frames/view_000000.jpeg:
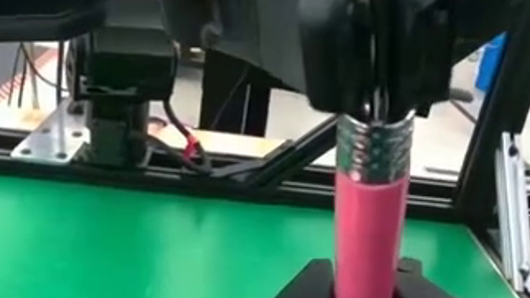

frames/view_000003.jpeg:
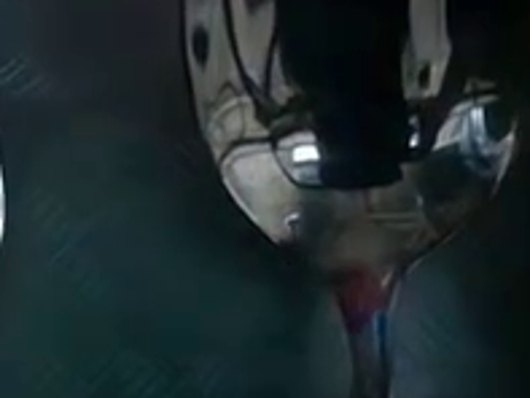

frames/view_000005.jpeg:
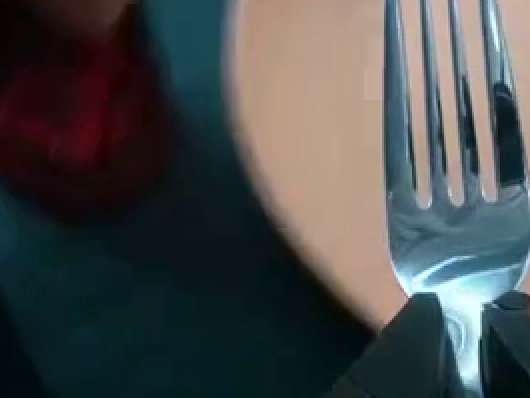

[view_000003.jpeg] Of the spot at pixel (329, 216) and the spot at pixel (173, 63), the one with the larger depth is the spot at pixel (173, 63).
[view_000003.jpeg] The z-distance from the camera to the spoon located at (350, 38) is 4.1 inches.
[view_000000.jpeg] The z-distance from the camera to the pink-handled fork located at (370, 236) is 3.3 inches.
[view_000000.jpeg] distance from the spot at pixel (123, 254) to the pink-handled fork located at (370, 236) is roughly 16.9 inches
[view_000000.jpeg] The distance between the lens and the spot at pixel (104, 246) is 19.2 inches.
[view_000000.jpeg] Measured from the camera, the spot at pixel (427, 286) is 3.5 inches away.
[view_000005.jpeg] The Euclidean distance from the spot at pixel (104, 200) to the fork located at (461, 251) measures 6.4 inches.
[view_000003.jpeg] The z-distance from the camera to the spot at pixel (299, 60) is 4.1 inches.
